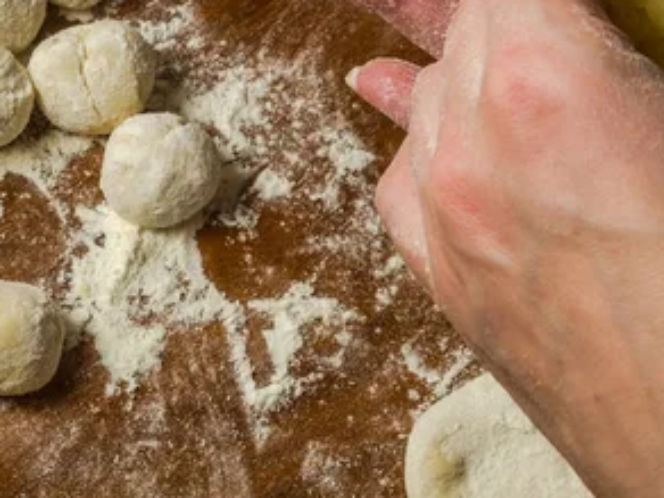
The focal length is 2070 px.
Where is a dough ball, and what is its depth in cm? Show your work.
Pixel: (94, 76)
Edges: (39, 94), (155, 57)
Apparent size = sqrt((155 - 39)^2 + (94 - 57)^2) = 122 px
True size: about 2.9 cm
Depth = focal length * true size / apparent size = 2070 * 2.9 / 122 = 49.2 cm
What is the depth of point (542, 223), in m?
0.37
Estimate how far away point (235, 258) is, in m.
0.49
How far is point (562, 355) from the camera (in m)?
0.37
